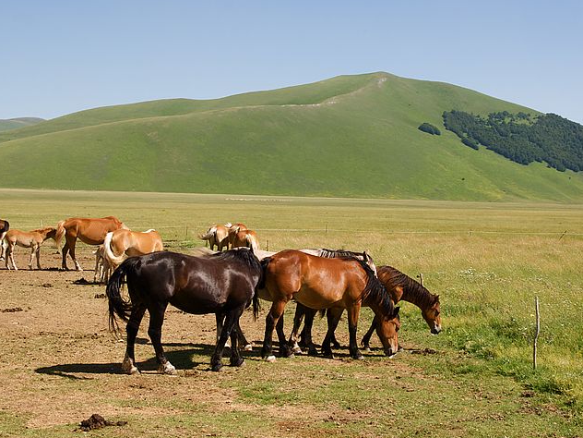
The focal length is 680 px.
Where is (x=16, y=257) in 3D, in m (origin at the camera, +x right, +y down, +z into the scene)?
(-12.66, 1.77, 31.78)

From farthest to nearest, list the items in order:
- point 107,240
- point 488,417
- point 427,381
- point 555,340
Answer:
point 107,240, point 555,340, point 427,381, point 488,417

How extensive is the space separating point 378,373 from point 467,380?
1664 millimetres

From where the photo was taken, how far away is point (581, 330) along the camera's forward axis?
1540cm

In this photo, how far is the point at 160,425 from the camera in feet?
31.5

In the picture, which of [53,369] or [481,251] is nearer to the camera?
[53,369]

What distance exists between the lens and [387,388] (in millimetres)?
11894

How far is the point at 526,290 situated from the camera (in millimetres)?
21439

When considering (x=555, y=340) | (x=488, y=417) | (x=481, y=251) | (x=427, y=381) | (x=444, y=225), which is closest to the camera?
(x=488, y=417)

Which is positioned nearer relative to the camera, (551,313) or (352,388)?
(352,388)

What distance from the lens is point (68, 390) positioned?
1142 centimetres

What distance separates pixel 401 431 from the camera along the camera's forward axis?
9.50 m

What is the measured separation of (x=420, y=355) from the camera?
14.7 metres

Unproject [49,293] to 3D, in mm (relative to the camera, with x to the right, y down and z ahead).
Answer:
(-7577, 2330, 21598)

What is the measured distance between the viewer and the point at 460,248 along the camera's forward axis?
38.8 metres

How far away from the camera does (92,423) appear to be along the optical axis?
937 cm

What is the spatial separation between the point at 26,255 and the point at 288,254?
891 inches

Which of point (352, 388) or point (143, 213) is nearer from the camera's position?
point (352, 388)

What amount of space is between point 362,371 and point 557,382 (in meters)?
3.57

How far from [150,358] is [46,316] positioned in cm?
531

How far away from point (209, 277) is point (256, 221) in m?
53.0

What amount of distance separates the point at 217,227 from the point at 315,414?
62.8 feet

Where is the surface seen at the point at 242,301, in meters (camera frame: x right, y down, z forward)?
(-0.95, 1.59, 13.13)
